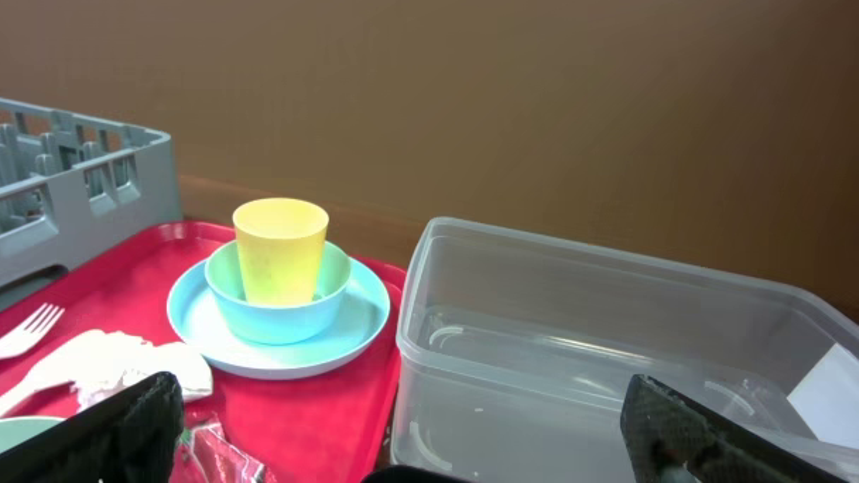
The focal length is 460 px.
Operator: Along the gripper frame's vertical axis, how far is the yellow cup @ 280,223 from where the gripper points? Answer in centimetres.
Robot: down: 8.1cm
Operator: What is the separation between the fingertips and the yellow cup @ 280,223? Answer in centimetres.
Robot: 29.9cm
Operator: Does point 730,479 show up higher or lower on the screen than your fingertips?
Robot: lower
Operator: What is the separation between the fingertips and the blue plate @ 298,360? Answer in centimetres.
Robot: 26.8cm
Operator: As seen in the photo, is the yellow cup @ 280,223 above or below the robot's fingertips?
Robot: above
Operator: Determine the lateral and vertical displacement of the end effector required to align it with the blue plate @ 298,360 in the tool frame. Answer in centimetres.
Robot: left: 7.9cm, down: 16.2cm
